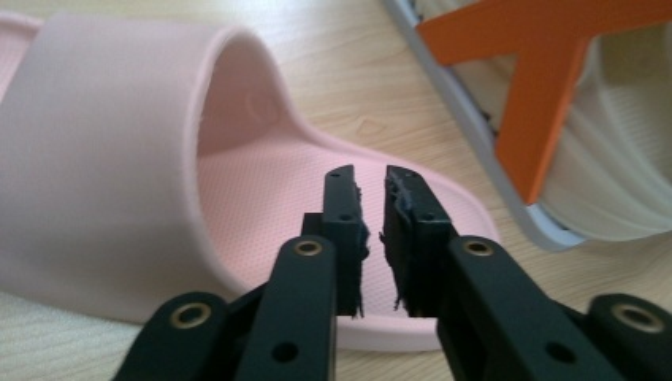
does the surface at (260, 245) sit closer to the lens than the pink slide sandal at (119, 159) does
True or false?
false
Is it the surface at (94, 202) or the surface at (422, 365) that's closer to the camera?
surface at (94, 202)
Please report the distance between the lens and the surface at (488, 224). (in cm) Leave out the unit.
19.8
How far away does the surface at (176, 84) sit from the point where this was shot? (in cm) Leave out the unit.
9.6
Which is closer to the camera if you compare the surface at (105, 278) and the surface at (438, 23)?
surface at (105, 278)
